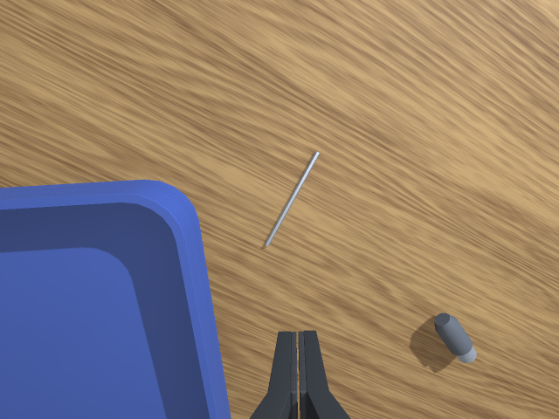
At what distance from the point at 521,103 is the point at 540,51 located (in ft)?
0.098

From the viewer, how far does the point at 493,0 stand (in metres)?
0.178

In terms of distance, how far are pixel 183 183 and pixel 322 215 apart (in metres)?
0.093

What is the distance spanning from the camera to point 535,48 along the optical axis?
0.608 feet

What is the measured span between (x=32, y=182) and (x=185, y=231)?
0.347ft

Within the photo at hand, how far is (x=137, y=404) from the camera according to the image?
274 millimetres

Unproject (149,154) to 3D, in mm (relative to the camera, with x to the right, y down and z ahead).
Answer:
(-80, -34, 212)

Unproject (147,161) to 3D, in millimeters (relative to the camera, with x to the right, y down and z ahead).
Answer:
(-82, -30, 213)

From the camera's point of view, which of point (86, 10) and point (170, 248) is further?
point (170, 248)

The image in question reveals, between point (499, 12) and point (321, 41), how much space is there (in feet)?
0.341

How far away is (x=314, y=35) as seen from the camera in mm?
187

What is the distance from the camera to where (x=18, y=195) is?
0.196 m

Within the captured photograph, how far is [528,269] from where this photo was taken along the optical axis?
23.3cm

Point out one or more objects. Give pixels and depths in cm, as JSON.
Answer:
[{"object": "tray", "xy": [74, 305], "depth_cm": 24.4}, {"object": "plug", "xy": [455, 337], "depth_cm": 23.1}]

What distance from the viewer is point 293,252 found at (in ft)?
0.760

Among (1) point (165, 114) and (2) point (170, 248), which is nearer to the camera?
(1) point (165, 114)

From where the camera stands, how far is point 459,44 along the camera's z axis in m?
0.186
